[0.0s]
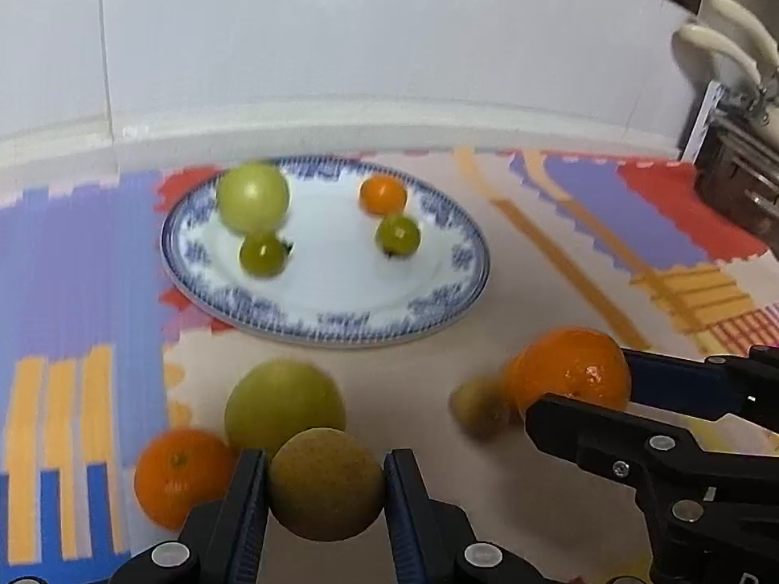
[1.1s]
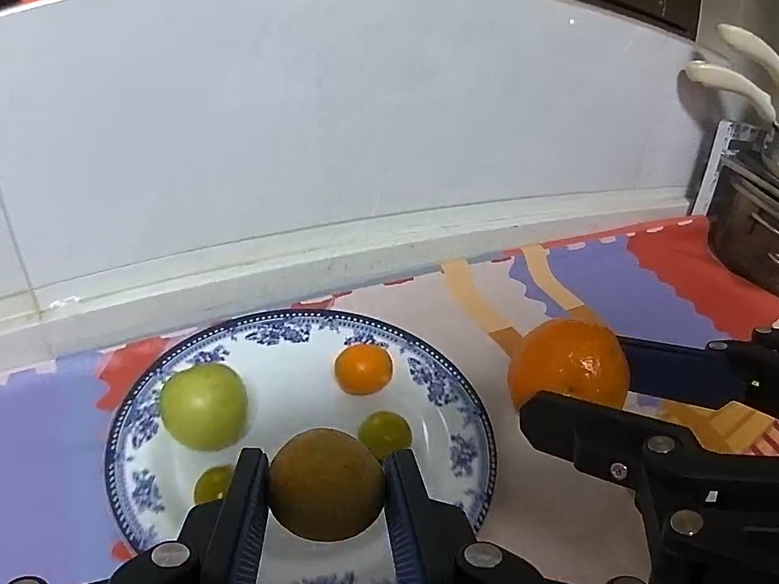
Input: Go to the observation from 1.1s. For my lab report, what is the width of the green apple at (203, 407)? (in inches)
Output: 1.9
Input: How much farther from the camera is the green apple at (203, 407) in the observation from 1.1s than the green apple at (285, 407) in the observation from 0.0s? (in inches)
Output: 2.7
